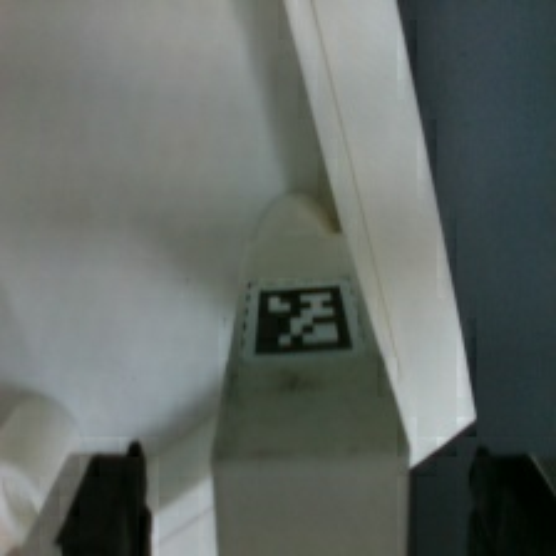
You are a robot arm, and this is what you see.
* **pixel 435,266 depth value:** 12.1cm.
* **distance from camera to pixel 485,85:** 13.8cm.
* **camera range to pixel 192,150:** 14.1cm.
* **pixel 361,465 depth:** 6.2cm.
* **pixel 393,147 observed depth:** 11.4cm.
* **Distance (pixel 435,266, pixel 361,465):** 7.1cm.
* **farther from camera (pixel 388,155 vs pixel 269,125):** Pixel 269,125.
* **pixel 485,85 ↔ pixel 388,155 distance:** 5.0cm.
